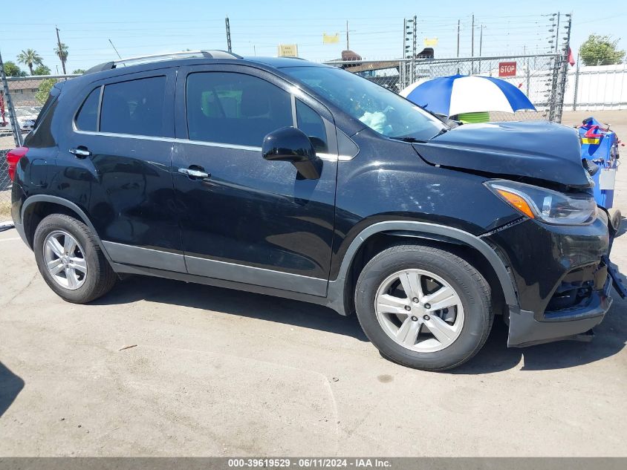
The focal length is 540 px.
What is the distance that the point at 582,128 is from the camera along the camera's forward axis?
5619 mm

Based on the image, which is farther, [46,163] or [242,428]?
[46,163]

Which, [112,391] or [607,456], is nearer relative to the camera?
[607,456]

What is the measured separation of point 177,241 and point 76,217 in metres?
1.08

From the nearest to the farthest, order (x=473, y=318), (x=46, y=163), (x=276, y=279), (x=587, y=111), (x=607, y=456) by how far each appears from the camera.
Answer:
(x=607, y=456), (x=473, y=318), (x=276, y=279), (x=46, y=163), (x=587, y=111)

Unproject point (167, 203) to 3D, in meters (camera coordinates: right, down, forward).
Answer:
(-1.04, -0.22, 3.81)

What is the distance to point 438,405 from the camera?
297cm

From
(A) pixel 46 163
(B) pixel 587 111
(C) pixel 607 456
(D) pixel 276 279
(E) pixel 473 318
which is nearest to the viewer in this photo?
(C) pixel 607 456

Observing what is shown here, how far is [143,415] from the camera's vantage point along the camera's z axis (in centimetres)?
299

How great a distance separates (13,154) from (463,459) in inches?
166

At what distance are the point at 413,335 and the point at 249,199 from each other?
1.34 meters

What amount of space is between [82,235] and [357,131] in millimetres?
2425

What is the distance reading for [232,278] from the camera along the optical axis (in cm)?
377

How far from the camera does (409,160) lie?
3.11 m

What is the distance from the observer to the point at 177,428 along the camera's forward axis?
2.87 meters

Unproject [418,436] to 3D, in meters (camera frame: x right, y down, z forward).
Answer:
(0.53, 1.02, 2.72)

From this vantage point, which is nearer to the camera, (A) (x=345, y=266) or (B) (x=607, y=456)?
(B) (x=607, y=456)

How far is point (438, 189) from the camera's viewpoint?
3004 mm

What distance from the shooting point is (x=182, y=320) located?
13.8ft

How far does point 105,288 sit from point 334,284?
2.20m

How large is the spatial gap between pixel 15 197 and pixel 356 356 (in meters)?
3.23

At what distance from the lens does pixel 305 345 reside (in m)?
3.71

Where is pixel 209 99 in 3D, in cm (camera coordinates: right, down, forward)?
(-72, -95, 375)
